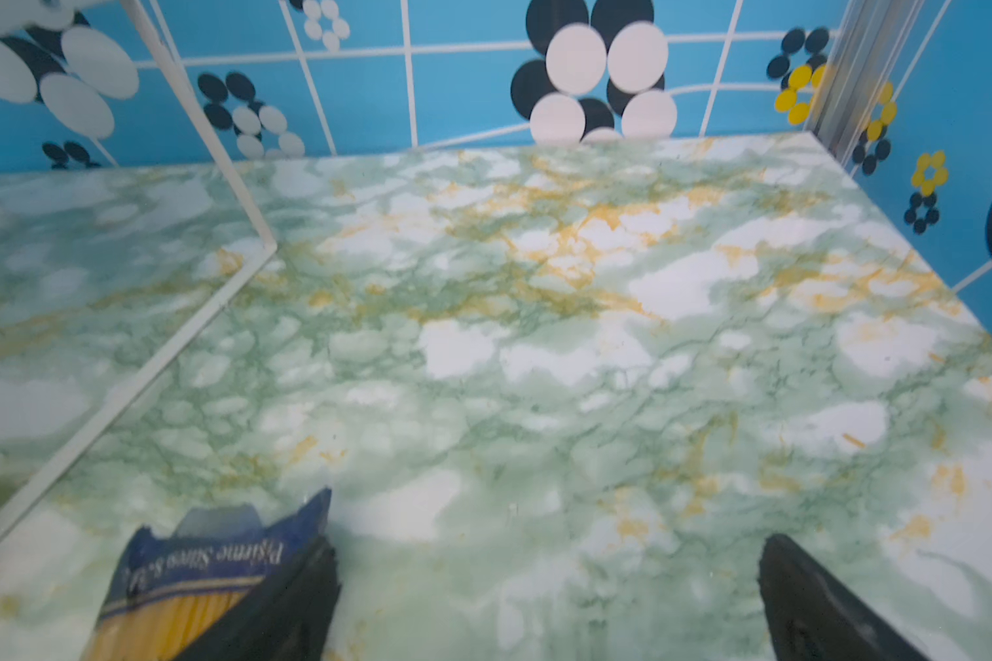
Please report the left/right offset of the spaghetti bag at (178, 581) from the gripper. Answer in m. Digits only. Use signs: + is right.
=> -0.124
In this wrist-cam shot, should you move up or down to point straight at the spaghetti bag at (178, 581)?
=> down
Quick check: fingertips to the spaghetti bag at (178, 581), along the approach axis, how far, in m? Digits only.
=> 0.034
